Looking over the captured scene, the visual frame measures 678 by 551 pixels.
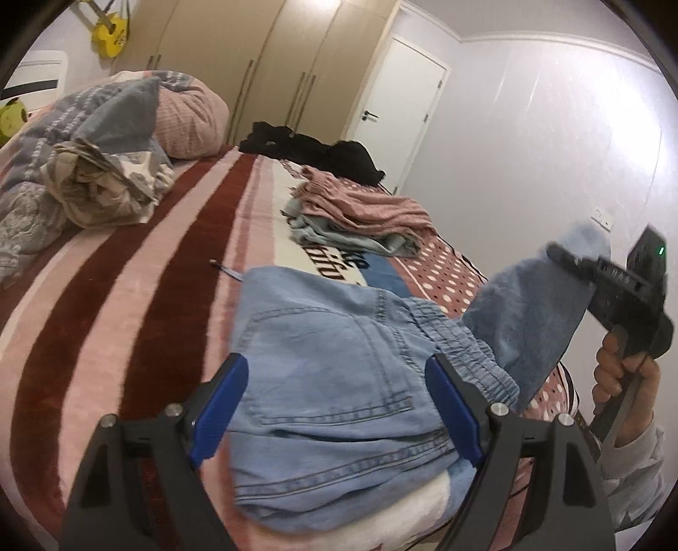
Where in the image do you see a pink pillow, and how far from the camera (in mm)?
(189, 118), 567 mm

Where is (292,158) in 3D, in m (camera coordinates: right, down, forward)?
(-0.197, -0.553, 1.030)

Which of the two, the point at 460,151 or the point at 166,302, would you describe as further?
the point at 460,151

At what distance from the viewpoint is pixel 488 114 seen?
1.680 m

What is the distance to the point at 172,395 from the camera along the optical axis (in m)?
0.165

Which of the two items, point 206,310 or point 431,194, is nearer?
point 206,310

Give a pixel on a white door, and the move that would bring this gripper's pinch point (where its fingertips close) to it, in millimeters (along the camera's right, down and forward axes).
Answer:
(398, 106), offset (670, -1990, 2171)

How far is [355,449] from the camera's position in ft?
0.471

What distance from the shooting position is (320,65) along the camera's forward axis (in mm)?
1468

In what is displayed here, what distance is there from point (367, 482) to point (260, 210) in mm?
506

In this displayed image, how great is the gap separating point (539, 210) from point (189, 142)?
2.012m

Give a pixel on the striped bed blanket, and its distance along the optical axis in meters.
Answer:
[126,296], 0.219 meters

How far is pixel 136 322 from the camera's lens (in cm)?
20.1

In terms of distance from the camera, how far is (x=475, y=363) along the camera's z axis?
22.3cm

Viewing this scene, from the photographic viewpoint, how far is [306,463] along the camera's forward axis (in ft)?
0.433

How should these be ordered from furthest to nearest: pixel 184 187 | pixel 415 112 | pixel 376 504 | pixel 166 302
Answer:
pixel 415 112 → pixel 184 187 → pixel 166 302 → pixel 376 504

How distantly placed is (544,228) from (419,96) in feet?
6.646

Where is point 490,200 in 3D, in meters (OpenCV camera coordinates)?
(1.253, -0.686, 1.775)

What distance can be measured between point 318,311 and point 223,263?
17.5cm

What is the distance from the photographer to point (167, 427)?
0.189 ft
